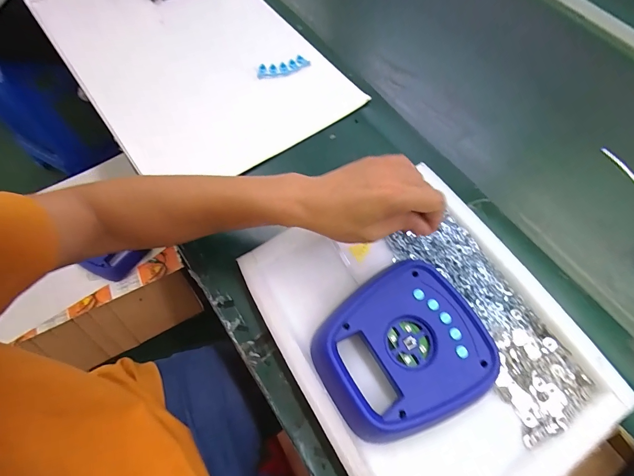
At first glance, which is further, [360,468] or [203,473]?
[203,473]

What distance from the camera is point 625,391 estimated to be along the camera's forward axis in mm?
345

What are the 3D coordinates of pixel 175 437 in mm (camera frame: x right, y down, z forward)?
(-178, 251, 418)

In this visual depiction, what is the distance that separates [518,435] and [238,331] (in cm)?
32.5

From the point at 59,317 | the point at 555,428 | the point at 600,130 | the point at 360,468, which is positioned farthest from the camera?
the point at 59,317

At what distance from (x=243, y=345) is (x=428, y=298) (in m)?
0.221

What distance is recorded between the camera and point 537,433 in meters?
0.344

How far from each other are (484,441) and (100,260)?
33.61 inches

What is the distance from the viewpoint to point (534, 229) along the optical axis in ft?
1.563

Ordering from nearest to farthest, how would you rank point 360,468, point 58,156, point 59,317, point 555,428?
point 360,468 → point 555,428 → point 59,317 → point 58,156

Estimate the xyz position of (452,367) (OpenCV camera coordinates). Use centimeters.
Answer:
(13.8, 13.1, 33.8)

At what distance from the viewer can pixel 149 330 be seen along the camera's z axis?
88.2 cm

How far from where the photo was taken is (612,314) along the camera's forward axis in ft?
1.412

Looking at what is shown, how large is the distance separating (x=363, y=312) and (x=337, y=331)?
3.6cm

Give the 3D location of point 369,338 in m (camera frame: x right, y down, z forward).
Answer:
(0.055, 0.106, 0.349)

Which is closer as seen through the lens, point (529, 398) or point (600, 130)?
point (529, 398)

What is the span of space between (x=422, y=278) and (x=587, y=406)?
21.1 centimetres

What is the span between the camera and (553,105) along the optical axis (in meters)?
0.640

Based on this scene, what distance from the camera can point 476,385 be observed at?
33.0 centimetres

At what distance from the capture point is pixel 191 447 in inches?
16.70

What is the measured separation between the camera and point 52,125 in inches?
40.50

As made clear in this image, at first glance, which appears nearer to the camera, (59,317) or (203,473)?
(203,473)

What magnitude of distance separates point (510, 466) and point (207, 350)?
0.428 metres
